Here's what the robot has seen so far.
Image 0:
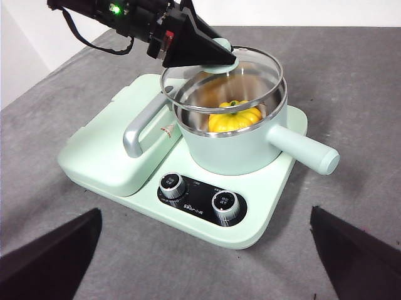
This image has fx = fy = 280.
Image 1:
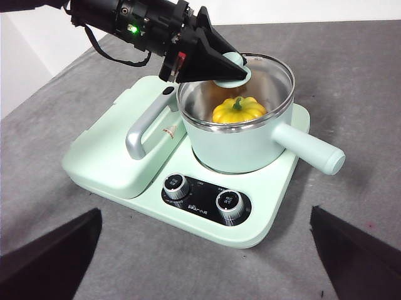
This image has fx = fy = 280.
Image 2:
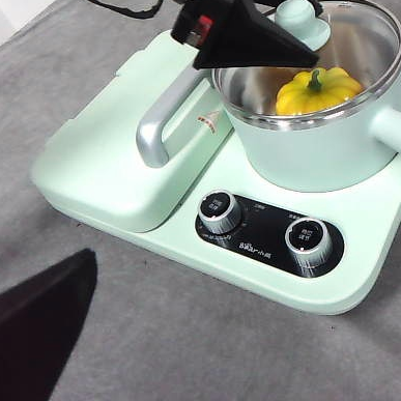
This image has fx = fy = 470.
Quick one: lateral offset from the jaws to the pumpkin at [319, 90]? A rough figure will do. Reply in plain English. Should be 4 centimeters to the right.
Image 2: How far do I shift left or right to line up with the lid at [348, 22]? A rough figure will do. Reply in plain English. Maybe 7 centimeters to the right.
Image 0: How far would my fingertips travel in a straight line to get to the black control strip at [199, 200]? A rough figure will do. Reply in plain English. approx 26 centimeters
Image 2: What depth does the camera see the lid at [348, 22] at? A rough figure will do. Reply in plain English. I'd say 40 centimeters.
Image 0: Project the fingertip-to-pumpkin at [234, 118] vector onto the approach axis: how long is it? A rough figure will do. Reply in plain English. I'd say 28 centimeters.
